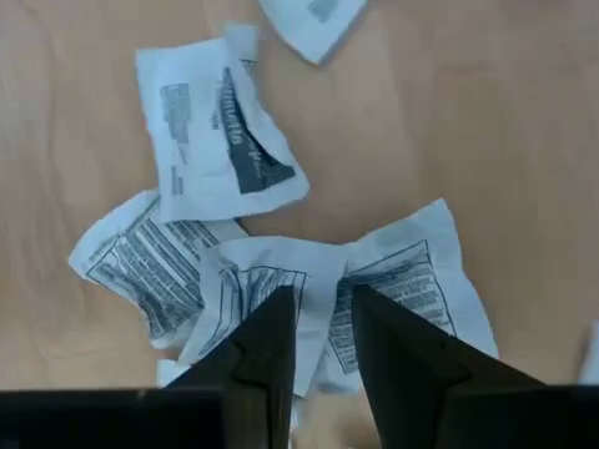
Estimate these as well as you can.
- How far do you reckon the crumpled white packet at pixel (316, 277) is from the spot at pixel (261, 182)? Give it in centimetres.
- 3.1 cm
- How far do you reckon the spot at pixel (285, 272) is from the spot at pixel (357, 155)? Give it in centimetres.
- 3.8 cm
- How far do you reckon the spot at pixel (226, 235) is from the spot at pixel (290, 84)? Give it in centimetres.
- 4.6 cm
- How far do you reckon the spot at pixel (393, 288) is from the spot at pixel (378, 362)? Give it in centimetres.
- 3.0 cm
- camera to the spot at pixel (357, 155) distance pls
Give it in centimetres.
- 11.0 cm
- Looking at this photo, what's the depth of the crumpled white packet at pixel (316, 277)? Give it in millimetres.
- 113 mm
